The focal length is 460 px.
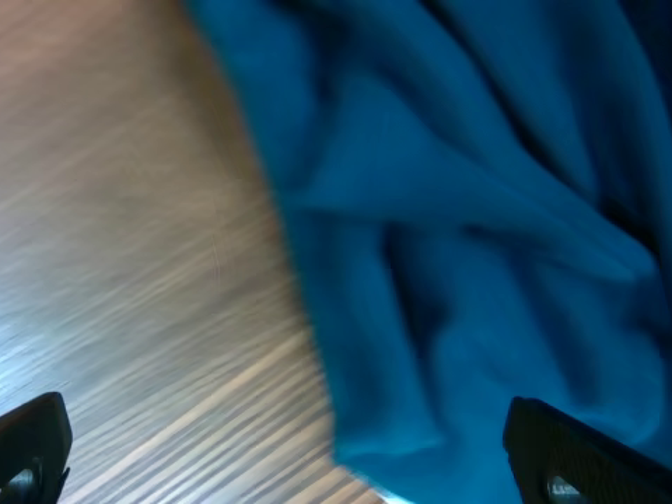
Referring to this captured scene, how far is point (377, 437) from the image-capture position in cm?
16.0

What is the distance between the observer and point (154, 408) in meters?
0.148

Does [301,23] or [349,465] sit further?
[349,465]

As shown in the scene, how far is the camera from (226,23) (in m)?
0.134

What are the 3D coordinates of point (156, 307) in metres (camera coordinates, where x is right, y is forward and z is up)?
(-0.059, 0.145, -0.018)

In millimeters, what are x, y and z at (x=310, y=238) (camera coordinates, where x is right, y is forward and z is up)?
(-9, 150, 4)

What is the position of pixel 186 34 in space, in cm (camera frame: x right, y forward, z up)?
(-4.6, 13.6, 6.8)

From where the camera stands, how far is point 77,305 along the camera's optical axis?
140 mm

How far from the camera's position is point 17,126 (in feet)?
0.426

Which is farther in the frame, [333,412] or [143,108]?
[333,412]

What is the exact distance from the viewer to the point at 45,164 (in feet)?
0.435

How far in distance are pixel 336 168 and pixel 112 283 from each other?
0.266ft

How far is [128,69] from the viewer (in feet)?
0.440

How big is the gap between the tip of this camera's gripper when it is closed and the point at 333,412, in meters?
0.070

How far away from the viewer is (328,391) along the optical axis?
0.523 ft

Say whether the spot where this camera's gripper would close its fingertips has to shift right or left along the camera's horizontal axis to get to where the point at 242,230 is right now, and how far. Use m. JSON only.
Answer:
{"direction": "left", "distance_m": 0.022}

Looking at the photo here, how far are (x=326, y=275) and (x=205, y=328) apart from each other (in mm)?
44

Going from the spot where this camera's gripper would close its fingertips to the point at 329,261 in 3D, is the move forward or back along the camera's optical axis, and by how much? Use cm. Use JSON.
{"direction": "forward", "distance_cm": 5.8}

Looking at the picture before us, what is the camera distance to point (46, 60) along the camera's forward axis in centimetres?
12.9

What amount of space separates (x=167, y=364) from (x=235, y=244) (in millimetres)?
47

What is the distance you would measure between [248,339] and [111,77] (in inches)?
3.70

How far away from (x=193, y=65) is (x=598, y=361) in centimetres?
17.4

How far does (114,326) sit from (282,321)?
5.5 centimetres

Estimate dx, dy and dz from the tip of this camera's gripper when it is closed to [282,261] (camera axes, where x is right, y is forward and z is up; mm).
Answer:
(-10, 56, 31)

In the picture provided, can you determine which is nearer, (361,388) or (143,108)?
(143,108)
